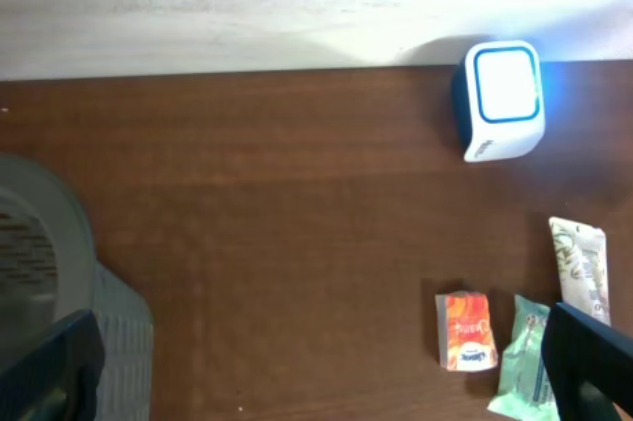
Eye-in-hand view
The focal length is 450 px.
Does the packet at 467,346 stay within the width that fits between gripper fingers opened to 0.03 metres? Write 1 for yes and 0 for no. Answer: 0
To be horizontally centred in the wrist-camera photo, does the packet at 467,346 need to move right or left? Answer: left
